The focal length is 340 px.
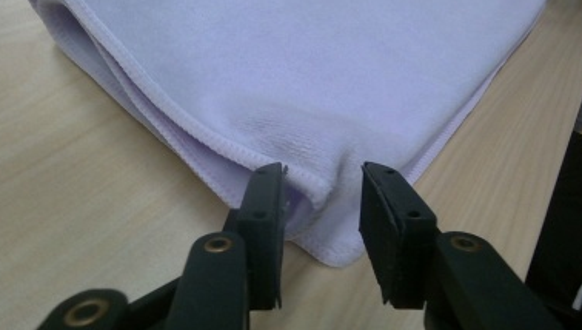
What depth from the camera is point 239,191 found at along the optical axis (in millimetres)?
117

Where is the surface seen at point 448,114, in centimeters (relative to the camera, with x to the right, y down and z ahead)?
(9.6, -3.0, 20.2)

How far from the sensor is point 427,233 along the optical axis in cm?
7.3

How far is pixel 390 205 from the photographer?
0.08m

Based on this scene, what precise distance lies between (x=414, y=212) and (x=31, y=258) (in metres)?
0.14

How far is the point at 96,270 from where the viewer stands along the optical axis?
0.13 meters

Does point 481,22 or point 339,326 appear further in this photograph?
point 481,22

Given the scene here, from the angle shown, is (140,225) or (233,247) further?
(140,225)

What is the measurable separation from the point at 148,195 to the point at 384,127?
0.399 feet

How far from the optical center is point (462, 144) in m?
0.21

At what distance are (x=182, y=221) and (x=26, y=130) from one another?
82 millimetres

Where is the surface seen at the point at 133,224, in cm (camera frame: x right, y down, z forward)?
(-6.6, 2.5, 13.8)

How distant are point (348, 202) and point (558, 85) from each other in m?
0.24

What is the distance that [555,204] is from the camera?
282 millimetres

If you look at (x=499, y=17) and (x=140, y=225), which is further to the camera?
(x=499, y=17)

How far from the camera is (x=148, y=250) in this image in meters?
0.13

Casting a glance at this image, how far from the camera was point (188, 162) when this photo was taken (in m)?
0.12
